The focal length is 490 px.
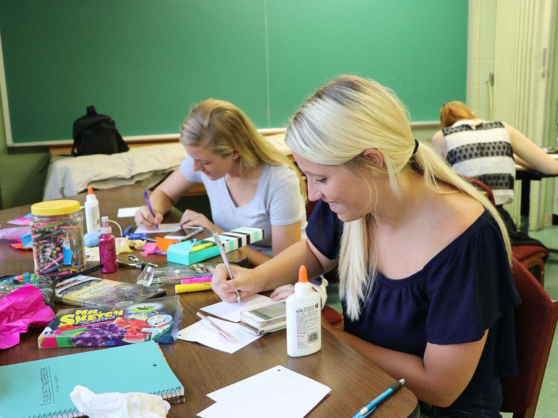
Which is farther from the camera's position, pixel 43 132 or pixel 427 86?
pixel 427 86

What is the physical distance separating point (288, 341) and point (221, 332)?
17 centimetres

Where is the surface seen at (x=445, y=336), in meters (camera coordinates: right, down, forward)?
(0.33, 0.25, 0.95)

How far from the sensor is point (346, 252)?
1.25 meters

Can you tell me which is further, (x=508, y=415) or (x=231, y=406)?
(x=508, y=415)

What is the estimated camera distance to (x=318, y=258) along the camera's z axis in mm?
1427

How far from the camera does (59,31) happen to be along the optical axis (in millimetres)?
3752

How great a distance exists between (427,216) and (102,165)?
2737mm

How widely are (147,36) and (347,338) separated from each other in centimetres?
357

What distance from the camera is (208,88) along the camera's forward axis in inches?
168

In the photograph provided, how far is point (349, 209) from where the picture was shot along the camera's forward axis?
106cm

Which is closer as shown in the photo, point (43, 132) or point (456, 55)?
point (43, 132)

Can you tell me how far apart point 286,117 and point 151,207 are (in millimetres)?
1107

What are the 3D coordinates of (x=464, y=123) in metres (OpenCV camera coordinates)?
(1.14, -0.52, 3.01)

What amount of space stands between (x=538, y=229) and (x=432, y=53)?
6.66 feet

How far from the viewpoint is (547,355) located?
1.06m

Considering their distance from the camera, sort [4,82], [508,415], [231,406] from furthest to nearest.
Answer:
[4,82]
[508,415]
[231,406]

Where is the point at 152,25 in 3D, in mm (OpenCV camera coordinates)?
(-1044, -1515, 4007)

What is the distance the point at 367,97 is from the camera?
3.27ft

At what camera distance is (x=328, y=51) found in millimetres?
4641

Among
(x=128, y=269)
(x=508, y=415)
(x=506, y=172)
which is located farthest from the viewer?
(x=506, y=172)

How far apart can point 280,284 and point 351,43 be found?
3.92m

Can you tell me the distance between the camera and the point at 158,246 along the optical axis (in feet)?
5.40
